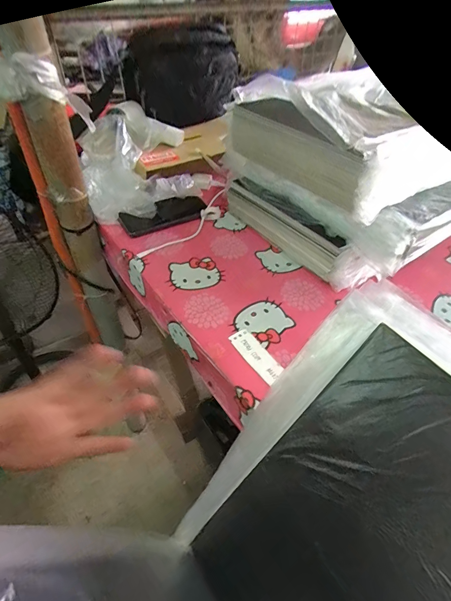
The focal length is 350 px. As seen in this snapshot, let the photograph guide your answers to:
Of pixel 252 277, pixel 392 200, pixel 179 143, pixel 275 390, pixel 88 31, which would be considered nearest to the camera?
pixel 275 390

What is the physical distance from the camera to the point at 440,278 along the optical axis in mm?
574

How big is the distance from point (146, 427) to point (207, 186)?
2.842ft

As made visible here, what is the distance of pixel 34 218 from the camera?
3.035ft

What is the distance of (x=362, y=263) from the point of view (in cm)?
51.2

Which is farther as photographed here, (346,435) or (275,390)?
(275,390)

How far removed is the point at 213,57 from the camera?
0.730 m

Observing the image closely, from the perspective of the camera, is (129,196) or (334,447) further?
(129,196)

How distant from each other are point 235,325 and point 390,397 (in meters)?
0.246

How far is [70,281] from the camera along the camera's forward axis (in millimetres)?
736

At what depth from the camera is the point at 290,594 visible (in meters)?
0.337

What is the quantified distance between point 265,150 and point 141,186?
24.6cm

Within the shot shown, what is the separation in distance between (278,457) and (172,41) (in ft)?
2.445

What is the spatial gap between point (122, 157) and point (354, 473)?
0.602m

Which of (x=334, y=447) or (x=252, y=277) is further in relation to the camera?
(x=252, y=277)

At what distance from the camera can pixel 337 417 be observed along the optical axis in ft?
0.981

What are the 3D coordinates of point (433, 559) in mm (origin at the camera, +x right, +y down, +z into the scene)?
(153, 191, 255)

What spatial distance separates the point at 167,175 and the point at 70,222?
0.660 ft

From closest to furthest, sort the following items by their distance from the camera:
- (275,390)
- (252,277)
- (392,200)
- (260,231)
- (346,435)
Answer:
(346,435) < (275,390) < (392,200) < (252,277) < (260,231)

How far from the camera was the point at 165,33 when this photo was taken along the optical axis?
64.1 cm

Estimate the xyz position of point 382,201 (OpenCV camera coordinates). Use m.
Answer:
(0.206, -0.130, 0.454)

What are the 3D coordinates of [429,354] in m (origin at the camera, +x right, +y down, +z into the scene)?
(0.152, 0.040, 0.259)

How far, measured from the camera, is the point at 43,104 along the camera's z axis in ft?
1.527
